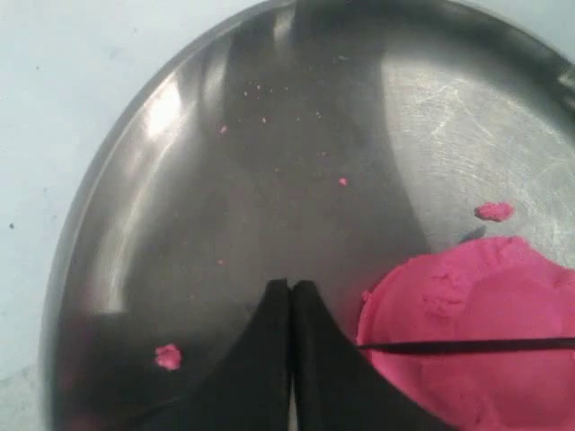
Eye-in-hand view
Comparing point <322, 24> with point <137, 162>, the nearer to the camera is point <137, 162>.
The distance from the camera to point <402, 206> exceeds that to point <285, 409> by 105 mm.
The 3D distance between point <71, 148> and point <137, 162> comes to 24 mm.
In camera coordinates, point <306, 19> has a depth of 173 mm.
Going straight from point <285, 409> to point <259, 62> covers 128 mm.
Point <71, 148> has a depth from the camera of 142 mm.
